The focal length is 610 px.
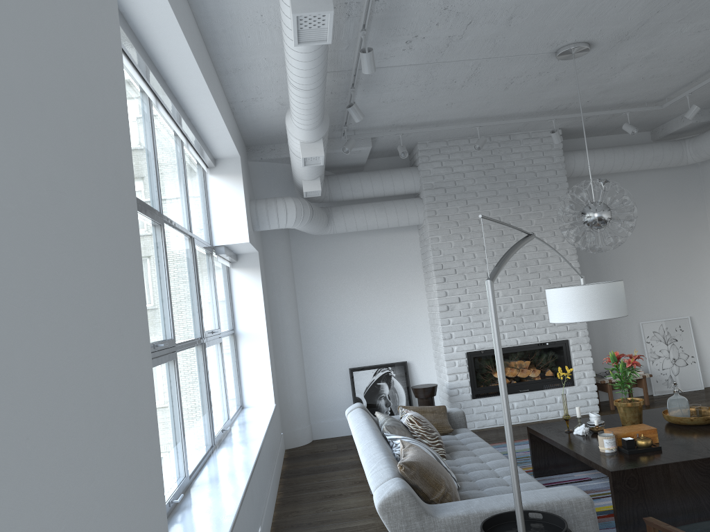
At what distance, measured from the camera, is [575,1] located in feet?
12.6

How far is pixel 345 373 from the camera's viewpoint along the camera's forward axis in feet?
23.7

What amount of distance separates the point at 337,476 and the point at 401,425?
5.31 ft

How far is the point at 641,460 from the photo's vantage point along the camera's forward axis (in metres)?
3.60

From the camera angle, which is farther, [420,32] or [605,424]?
[605,424]

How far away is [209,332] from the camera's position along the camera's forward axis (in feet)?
15.5

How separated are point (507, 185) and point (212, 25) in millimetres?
4212

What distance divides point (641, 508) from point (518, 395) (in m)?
3.28

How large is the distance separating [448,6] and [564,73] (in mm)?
1879

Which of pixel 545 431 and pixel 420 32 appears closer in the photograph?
pixel 420 32

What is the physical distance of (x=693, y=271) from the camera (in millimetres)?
7599

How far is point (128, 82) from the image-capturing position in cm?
2226

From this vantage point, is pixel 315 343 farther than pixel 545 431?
Yes

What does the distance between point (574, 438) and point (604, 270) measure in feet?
12.3

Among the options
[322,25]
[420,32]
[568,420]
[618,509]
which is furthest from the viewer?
[568,420]

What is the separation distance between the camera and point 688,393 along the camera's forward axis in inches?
287

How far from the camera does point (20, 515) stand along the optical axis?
929mm

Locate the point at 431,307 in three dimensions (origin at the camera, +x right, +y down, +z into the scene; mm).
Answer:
(883, 476, 7089)

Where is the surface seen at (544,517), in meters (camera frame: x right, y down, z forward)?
(0.81, 1.07, 2.62)

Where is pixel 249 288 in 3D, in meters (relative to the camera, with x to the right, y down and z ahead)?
(-1.08, 0.23, 6.32)

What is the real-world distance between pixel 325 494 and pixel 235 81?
3312mm

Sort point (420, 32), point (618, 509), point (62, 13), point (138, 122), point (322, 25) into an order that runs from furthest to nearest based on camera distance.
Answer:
point (138, 122), point (420, 32), point (618, 509), point (322, 25), point (62, 13)

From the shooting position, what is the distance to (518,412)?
6.72 meters
